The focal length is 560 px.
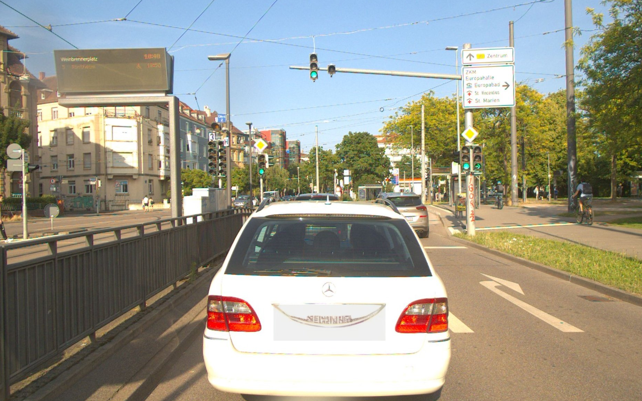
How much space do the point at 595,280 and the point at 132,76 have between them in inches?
326

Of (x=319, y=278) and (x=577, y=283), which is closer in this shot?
(x=319, y=278)

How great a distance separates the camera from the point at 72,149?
75843 mm

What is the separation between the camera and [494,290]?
9.27 meters

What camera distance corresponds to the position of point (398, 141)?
6893 cm

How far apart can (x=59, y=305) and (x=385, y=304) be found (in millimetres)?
2519

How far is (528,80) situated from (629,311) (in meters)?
47.5

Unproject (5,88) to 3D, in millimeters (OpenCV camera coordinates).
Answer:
(-28498, -9639, 50940)

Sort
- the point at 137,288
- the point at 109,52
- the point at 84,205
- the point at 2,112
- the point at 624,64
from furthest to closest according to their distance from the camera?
1. the point at 84,205
2. the point at 2,112
3. the point at 624,64
4. the point at 109,52
5. the point at 137,288

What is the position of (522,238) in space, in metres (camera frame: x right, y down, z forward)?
(6.12, 1.10, 16.92)

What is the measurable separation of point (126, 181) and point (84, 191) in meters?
7.98

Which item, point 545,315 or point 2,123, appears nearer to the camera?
point 545,315

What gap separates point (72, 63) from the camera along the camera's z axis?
27.5ft

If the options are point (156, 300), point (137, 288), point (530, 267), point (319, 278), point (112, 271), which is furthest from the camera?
point (530, 267)

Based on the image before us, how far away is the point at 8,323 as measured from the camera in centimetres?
358

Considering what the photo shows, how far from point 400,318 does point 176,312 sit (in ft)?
13.4

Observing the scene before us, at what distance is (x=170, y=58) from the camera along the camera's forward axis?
8.67 metres

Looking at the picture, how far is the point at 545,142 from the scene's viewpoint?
65035 millimetres

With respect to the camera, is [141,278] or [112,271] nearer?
[112,271]

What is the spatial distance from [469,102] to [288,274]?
16674mm

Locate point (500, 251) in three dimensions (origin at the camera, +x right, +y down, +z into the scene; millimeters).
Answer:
(4625, 1245, 14349)

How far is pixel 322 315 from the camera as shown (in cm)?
337

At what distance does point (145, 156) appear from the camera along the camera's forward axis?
253ft
